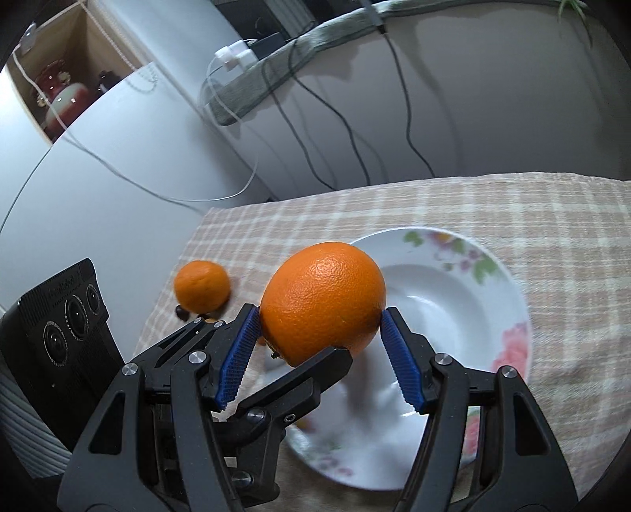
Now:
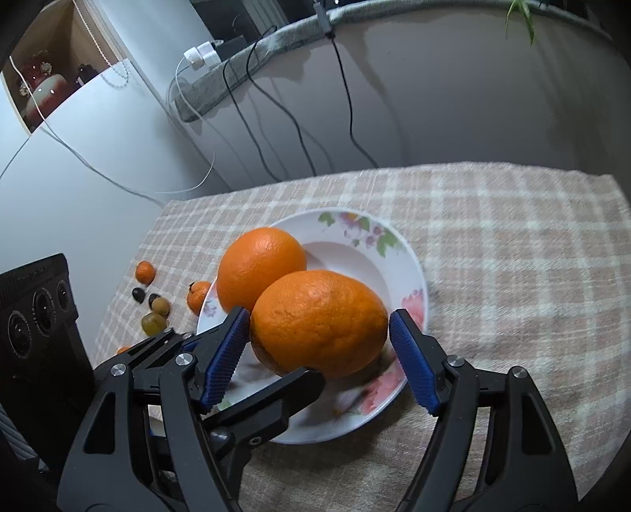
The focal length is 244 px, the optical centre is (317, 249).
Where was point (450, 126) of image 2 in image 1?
[505, 127]
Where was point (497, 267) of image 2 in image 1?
[577, 289]
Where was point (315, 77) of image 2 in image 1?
[365, 75]
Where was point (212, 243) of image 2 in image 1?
[267, 259]
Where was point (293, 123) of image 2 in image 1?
[342, 124]
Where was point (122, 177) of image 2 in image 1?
[156, 185]
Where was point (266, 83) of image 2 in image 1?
[311, 81]
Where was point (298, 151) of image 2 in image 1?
[348, 154]
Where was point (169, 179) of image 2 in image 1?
[208, 185]
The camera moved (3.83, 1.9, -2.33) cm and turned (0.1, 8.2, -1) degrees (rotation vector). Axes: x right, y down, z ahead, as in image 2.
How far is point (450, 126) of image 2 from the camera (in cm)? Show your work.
Match in image 1: (505, 127)
Lens distortion: too large to triangulate
Depth by eye ≈ 33.1 cm
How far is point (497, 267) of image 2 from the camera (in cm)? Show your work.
Match in image 1: (577, 289)
Lens distortion: too large to triangulate
Depth by eye ≈ 14.5 cm
